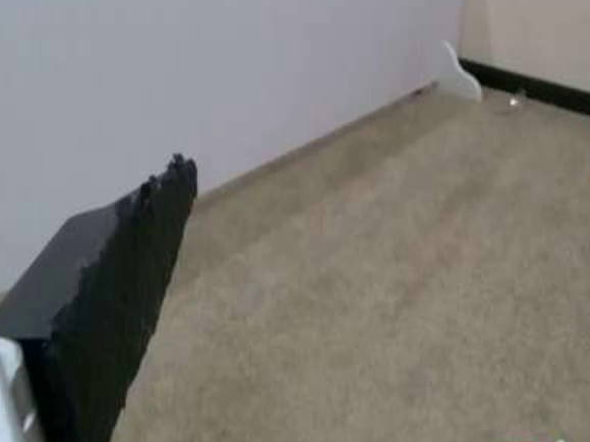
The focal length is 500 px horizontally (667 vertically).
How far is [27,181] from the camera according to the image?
0.680m

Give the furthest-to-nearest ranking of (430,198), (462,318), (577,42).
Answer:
(577,42) → (430,198) → (462,318)

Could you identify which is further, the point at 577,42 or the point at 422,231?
the point at 577,42

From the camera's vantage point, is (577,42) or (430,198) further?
(577,42)

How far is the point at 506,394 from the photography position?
1.797 feet

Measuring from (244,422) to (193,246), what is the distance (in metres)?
0.305

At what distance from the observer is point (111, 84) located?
0.718 metres

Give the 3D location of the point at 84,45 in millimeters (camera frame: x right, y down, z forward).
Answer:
(-272, -175, 681)

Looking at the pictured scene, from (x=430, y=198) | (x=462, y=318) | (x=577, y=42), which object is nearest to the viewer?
(x=462, y=318)

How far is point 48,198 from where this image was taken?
70.2 cm

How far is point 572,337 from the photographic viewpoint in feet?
2.000

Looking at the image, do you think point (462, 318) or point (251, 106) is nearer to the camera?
point (462, 318)

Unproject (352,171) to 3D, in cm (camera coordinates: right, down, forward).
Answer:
(11.7, -7.5, 97.8)

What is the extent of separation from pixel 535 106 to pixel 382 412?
0.969 meters

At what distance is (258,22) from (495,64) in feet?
2.611

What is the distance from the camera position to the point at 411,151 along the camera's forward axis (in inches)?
41.27

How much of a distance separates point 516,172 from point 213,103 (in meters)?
0.602

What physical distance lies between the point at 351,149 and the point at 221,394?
1.906ft

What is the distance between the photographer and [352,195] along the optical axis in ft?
2.974

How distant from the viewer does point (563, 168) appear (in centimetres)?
97.4

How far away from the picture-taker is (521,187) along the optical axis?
2.989 ft

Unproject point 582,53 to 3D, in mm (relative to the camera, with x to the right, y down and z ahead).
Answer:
(733, -321, 1163)

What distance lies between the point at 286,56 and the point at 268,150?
5.44 inches
